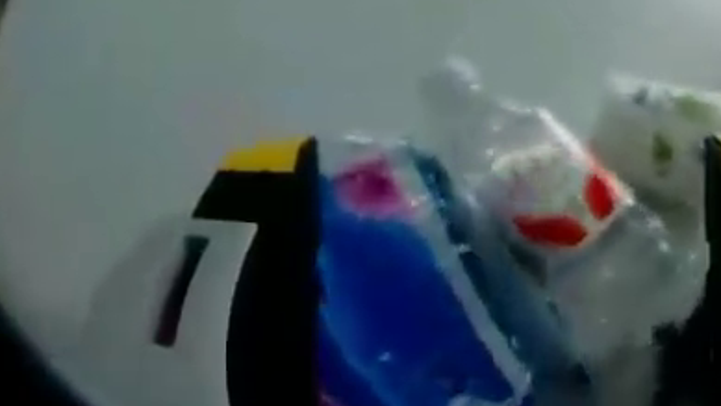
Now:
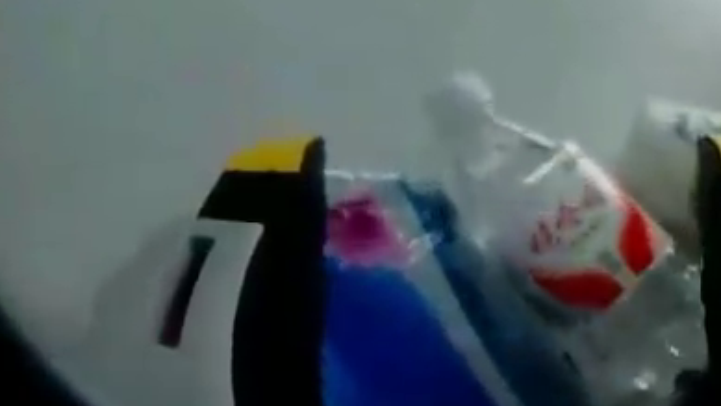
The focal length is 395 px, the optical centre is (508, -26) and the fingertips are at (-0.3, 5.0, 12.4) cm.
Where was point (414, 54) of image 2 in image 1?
[412, 48]
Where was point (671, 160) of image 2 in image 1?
[634, 126]
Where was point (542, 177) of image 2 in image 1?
[516, 139]
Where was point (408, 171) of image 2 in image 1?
[414, 139]
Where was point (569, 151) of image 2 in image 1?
[542, 118]
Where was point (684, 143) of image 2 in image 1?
[644, 111]
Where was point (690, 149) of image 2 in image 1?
[649, 117]
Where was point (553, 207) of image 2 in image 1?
[526, 165]
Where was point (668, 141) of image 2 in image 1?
[630, 110]
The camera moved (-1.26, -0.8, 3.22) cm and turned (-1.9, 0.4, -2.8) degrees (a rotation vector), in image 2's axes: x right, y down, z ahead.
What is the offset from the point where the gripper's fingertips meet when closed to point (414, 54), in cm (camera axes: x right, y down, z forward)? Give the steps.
In image 1: (412, 48)
Lens distortion: small
Without the rotation = (412, 48) rotated by (1.9, -0.4, 2.8) degrees = (406, 30)
Disparity in y = 30 - 54 = -24 px
Pixels from centre = 30 - (-26) = 56 px
Depth = (focal length * move down - pixels from centre * move ahead) / disparity = (395 * (-0.8) - 56 * 3.22) / (-24) = (-316 - 180.32) / (-24) = -496.32 / (-24) = 20.7 cm
Right of the camera ~ -5.1 cm
Down from the camera ~ 4.3 cm
Offset = (right, down, depth) - fingertips = (-5.1, 4.3, 20.7) - (-0.3, 5.0, 12.4) = (-4.8, -0.7, 8.3) cm
Would closing now pinch that exact spot? no
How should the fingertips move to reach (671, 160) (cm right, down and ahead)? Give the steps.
In image 1: (634, 126)
Lens distortion: too large to triangulate
Depth ~ 13.8 cm
Right of the camera ~ 6.6 cm
Down from the camera ~ 7.6 cm
Offset = (right, down, depth) - fingertips = (6.6, 7.6, 13.8) - (-0.3, 5.0, 12.4) = (6.9, 2.6, 1.4) cm
Would closing now pinch that exact spot? no
